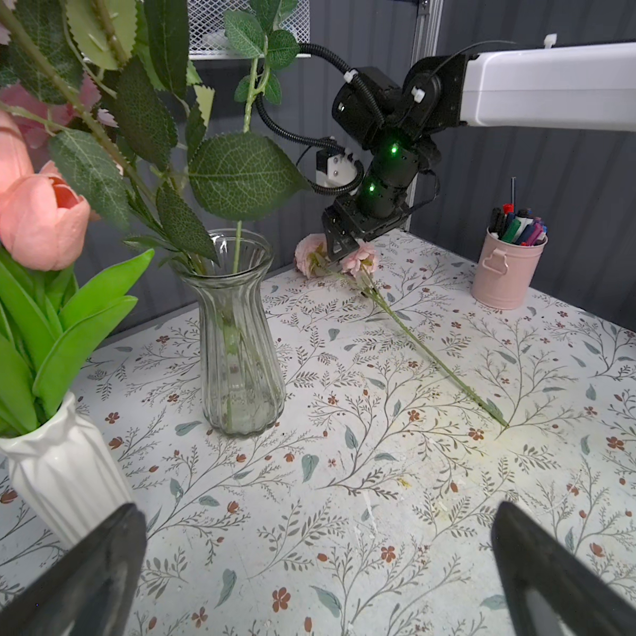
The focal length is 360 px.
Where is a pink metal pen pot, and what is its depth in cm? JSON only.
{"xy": [507, 263], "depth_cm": 58.5}
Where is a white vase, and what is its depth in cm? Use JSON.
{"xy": [65, 473], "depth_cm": 24.2}
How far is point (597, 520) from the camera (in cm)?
36.0
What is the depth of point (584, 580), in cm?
6.7
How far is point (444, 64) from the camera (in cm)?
33.1
